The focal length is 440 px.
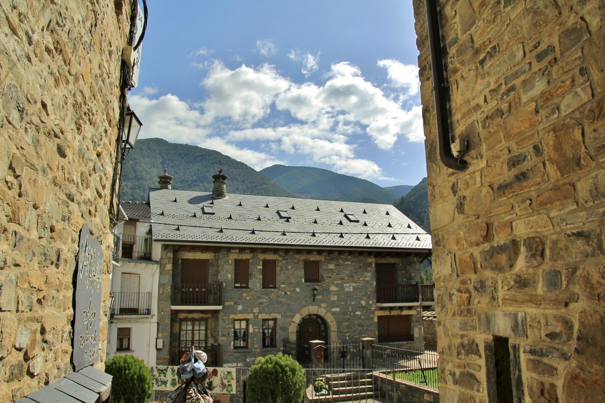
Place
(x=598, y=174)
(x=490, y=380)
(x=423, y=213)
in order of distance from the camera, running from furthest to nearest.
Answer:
(x=423, y=213), (x=490, y=380), (x=598, y=174)

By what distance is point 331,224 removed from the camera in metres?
20.5

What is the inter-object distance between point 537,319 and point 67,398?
2.98 meters

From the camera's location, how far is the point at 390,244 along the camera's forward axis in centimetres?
1945

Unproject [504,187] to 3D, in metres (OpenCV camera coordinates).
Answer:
(1.45, -0.10, 3.18)

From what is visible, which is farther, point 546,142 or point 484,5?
point 484,5

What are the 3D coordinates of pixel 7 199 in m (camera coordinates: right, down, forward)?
(-1.46, -0.01, 2.20)

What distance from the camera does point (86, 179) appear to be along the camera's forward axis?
3.73 metres

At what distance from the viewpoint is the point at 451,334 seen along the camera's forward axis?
368 centimetres

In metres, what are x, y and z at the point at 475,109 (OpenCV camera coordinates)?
(1.38, -0.74, 3.54)

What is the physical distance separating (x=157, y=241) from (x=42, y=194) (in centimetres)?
1386

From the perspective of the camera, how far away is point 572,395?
2553 mm

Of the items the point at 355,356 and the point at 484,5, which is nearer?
the point at 484,5

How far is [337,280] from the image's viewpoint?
1848 cm

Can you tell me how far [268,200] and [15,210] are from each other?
1980 cm

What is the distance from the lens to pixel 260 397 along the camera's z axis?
1112 cm

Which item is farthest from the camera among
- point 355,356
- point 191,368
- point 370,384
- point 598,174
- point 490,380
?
point 355,356

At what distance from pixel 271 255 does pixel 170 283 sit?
3.99 m

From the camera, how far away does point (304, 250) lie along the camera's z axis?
18.2 m

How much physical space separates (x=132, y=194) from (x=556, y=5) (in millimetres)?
78515

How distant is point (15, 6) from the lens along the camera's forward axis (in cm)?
222

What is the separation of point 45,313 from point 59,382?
56 cm

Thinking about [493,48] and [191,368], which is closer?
[493,48]
